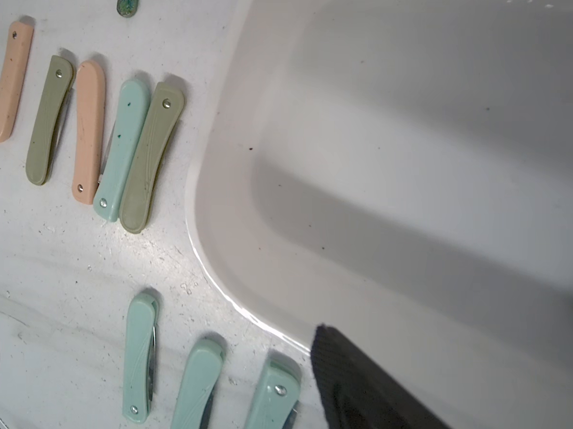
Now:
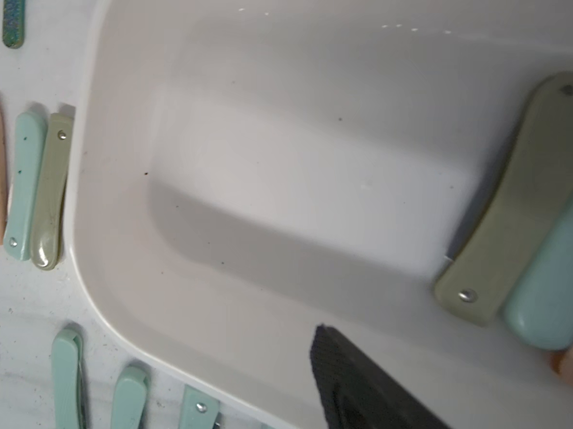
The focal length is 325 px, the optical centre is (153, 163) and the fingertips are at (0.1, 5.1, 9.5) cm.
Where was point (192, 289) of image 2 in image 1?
[288, 271]
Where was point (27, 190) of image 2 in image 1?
[124, 154]
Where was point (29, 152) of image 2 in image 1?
[131, 117]
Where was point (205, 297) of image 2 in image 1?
[302, 280]
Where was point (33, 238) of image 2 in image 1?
[124, 201]
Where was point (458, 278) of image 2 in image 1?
out of view
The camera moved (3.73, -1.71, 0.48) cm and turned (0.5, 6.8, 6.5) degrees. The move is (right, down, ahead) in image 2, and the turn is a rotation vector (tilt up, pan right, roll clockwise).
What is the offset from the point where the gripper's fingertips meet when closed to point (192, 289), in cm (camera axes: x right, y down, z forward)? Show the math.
Same point in image 1: (288, 271)
Lens distortion: small
Corrected for the turn = (288, 271) rotated by (-0.5, -6.8, -6.5) degrees = (256, 256)
Parallax in x = 256 − 192 = 64 px
Pixels from centre = 256 − 153 = 103 px
Depth = (focal length × move right − pixels from centre × move ahead) ÷ parallax = (325 × 3.73 − 103 × 0.48) ÷ 64 = (1212.25 − 49.44) ÷ 64 = 1162.81 ÷ 64 = 18.2 cm
Right of the camera ≈ 2.2 cm
Down from the camera ≈ 6.6 cm
Offset = (right, down, depth) − fingertips = (2.2, 6.6, 18.2) − (0.1, 5.1, 9.5) = (2.1, 1.5, 8.7) cm
Between the fingers? no
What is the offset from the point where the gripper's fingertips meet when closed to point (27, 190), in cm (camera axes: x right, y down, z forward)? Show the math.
Same point in image 1: (124, 154)
Lens distortion: small
Corrected for the turn = (124, 154) rotated by (-0.5, -6.8, -6.5) degrees = (84, 162)
Parallax in x = 84 − 27 = 57 px
Pixels from centre = 84 − 153 = -69 px
Depth = (focal length × move right − pixels from centre × move ahead) ÷ parallax = (325 × 3.73 − (-69) × 0.48) ÷ 57 = (1212.25 − (-33.12)) ÷ 57 = 1245.37 ÷ 57 = 21.8 cm
Right of the camera = (x − centre x) × depth ÷ focal length = (27 − 153) × 21.8 ÷ 325 = -8.5 cm
Down from the camera = (y − centre y) × depth ÷ focal length = (190 − 163) × 21.8 ÷ 325 = 1.8 cm
Offset = (right, down, depth) − fingertips = (-8.5, 1.8, 21.8) − (0.1, 5.1, 9.5) = (-8.6, -3.3, 12.3) cm
Between the fingers? no
